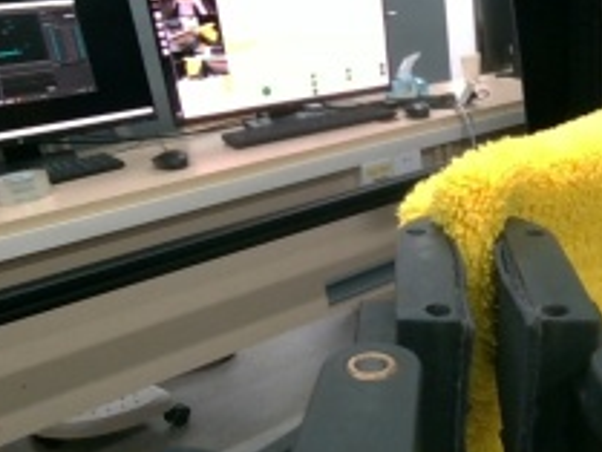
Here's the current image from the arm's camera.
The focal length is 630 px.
The camera sees the surface at (x=131, y=142) at a depth of 1.65 m.
As far as I can tell, the surface at (x=341, y=107) is 1.72 m from the camera.
Between the surface at (x=321, y=12) and the surface at (x=182, y=306), the object deeper in the scene is the surface at (x=321, y=12).
The distance between the lens and the surface at (x=517, y=182) is 0.11 m.
From where the picture was taken, the surface at (x=10, y=107) is about 1.50 m away.
The surface at (x=131, y=142) and the surface at (x=15, y=433) sit about 0.72 m from each other.
